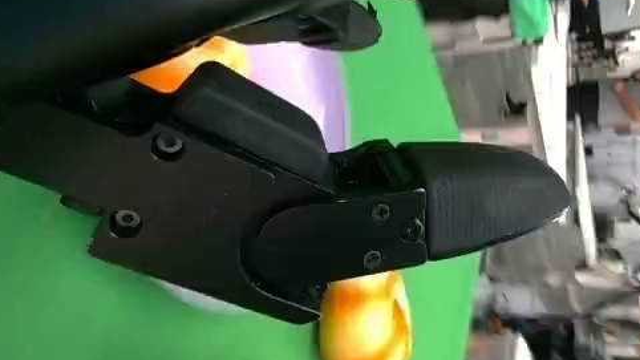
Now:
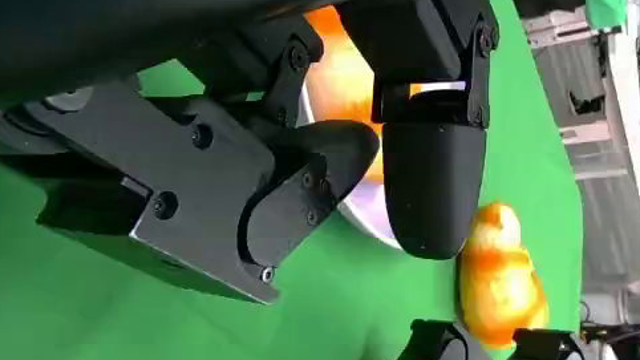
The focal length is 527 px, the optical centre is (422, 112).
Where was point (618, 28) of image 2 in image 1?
[540, 39]
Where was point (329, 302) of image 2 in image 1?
[151, 357]
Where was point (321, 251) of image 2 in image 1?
[146, 306]
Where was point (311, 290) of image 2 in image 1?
[128, 348]
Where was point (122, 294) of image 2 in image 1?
out of view
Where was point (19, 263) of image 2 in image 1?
out of view
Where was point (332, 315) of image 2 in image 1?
out of view
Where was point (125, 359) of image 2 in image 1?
out of view
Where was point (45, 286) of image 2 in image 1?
out of view
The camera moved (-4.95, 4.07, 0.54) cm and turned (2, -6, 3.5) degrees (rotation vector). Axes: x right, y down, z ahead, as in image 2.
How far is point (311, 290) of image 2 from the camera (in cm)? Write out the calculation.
In image 1: (128, 348)
Lens distortion: small
Without the rotation = (128, 348) rotated by (-2, 6, -3.5) degrees = (207, 373)
Parallax in x = 207 - 311 = -104 px
Pixels from centre = 207 - 422 = -215 px
Depth = (focal length · move right - pixels from centre · move ahead) / parallax = (527 · (-4.95) - (-215) · 0.54) / (-104) = (-2608.65 - (-116.1)) / (-104) = -2492.55 / (-104) = 24.0 cm
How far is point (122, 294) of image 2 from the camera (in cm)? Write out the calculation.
In image 1: out of view, so can't triangulate
Depth ≈ 15.6 cm
